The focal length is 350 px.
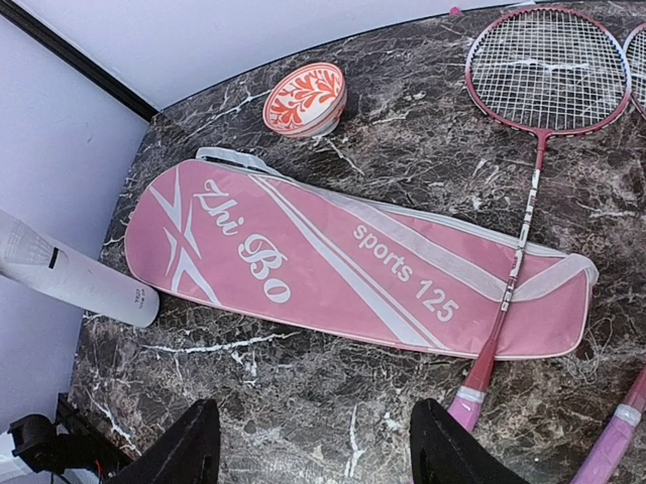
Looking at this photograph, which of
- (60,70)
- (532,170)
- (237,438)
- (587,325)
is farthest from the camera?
(60,70)

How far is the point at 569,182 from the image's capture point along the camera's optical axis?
10.25 inches

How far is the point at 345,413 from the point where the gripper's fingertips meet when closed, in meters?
0.228

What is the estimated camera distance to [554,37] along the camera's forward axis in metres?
0.312

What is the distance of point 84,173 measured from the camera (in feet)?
2.181

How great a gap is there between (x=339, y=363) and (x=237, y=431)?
0.146 m

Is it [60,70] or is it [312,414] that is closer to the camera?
[312,414]

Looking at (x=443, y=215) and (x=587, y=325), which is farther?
(x=443, y=215)

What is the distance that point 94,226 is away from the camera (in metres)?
0.686

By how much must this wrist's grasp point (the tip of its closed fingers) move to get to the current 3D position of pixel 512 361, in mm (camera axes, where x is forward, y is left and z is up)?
(146, -162, -45)

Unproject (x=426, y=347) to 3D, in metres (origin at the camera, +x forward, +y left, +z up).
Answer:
(0.274, -0.096, -0.089)

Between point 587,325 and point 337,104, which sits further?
point 337,104

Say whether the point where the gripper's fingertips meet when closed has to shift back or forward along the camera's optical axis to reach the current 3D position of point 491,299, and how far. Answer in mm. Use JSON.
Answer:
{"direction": "forward", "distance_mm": 166}

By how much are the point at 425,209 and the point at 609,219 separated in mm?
183

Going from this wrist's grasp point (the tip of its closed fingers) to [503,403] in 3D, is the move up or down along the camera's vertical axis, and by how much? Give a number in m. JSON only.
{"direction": "down", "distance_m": 0.078}

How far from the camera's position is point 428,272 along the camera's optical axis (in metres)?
0.297

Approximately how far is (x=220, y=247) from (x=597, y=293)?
0.427 m

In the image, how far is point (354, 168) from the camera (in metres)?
0.391

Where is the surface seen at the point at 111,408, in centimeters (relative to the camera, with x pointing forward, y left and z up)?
(46.0, 33.3, -27.4)

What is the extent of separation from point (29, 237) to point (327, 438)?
0.378m

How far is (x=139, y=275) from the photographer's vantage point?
513 mm

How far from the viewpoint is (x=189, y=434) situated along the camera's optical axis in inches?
2.85

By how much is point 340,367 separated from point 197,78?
2.186ft

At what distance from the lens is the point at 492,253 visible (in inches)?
10.73

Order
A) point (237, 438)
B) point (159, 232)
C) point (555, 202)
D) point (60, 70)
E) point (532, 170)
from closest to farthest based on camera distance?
point (555, 202) → point (532, 170) → point (237, 438) → point (159, 232) → point (60, 70)

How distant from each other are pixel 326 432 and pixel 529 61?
470 millimetres

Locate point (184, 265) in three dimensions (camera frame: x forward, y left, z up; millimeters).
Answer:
(467, 183, -32)
